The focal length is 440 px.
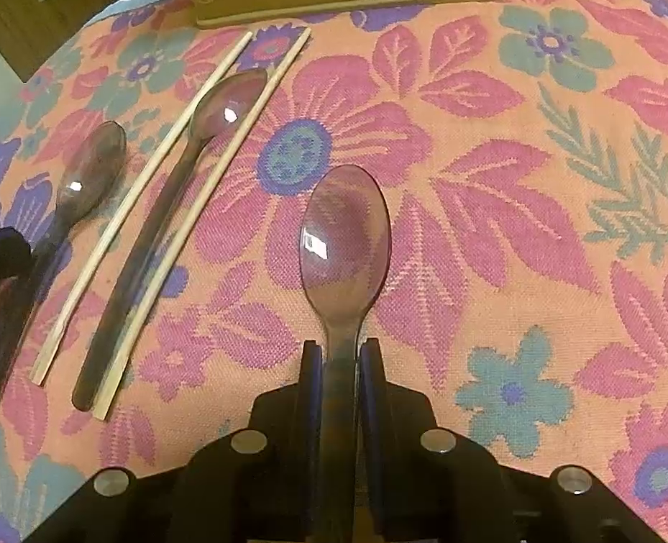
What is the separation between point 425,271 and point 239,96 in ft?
0.401

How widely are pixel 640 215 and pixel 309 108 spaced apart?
13.9 cm

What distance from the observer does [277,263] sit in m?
0.151

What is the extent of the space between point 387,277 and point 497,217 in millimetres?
43

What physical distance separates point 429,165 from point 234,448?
4.67 inches

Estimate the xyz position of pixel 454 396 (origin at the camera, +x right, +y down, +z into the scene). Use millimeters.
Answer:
(35, 36, 121)

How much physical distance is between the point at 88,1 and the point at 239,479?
21.54 inches

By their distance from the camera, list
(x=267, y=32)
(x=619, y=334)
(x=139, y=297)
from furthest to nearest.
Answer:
1. (x=267, y=32)
2. (x=139, y=297)
3. (x=619, y=334)

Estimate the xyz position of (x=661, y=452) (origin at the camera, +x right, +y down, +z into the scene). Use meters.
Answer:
(0.098, 0.056, 0.098)

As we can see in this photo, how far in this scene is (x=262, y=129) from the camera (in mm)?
180

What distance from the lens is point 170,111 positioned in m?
0.201

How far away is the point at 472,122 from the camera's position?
0.524ft

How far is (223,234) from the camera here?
0.528 ft

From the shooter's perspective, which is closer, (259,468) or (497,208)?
(259,468)

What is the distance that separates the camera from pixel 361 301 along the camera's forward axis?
0.136m

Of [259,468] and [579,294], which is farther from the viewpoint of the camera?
[579,294]

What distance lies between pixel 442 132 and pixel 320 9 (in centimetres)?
11.3

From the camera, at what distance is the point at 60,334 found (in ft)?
0.517

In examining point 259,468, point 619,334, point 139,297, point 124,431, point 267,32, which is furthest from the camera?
point 267,32

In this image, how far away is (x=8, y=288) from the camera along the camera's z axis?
0.582 ft

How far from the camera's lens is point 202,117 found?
0.191 metres

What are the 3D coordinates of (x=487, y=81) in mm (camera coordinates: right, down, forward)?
(65, -80, 168)
